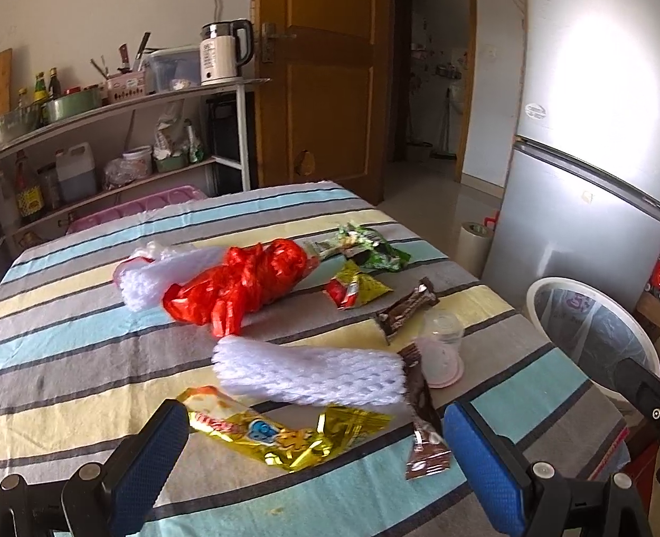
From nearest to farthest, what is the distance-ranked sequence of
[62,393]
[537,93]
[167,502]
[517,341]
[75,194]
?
[167,502]
[62,393]
[517,341]
[537,93]
[75,194]

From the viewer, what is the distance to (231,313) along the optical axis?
0.227 metres

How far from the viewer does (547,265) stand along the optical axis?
75.5 cm

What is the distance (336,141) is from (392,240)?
1281 mm

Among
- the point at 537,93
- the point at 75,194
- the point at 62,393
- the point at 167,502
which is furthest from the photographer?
the point at 75,194

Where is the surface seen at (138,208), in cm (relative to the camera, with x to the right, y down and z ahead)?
(-68.7, -23.7, 101.6)

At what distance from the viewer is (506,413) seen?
0.592 ft

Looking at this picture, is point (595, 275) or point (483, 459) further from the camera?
point (595, 275)

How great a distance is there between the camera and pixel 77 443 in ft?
0.459

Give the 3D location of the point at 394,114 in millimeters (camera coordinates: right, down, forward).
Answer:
(622, -1505, 2860)

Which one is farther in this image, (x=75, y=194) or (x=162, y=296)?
(x=75, y=194)

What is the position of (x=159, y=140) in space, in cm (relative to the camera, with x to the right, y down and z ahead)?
(-66.7, -53.3, 110.3)

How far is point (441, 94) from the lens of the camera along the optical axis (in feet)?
10.961

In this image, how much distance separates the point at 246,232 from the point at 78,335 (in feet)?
0.766

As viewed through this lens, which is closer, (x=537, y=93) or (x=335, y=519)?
(x=335, y=519)

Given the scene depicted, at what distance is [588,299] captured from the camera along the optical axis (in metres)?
0.405

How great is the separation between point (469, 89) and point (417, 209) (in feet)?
4.305

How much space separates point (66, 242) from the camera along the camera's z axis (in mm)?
387

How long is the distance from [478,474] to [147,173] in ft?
4.628

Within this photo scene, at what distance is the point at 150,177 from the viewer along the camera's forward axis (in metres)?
1.147

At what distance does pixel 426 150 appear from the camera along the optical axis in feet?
10.679

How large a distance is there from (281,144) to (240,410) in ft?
4.382

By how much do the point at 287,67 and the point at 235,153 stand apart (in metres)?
0.432
